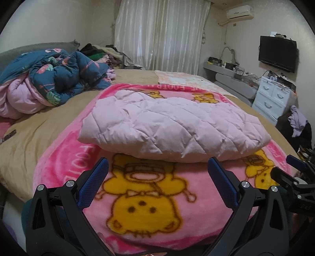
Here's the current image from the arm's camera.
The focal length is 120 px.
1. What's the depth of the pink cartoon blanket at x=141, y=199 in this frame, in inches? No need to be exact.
About 8 in.
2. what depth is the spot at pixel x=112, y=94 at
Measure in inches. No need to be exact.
About 28 in.
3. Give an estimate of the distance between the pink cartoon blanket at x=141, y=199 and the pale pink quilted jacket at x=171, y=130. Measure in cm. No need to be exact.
About 16 cm.
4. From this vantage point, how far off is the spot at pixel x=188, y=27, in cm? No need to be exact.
About 214 cm.
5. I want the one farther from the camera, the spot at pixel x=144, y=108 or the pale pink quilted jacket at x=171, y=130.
The spot at pixel x=144, y=108.
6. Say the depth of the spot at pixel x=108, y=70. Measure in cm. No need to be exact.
About 101 cm.
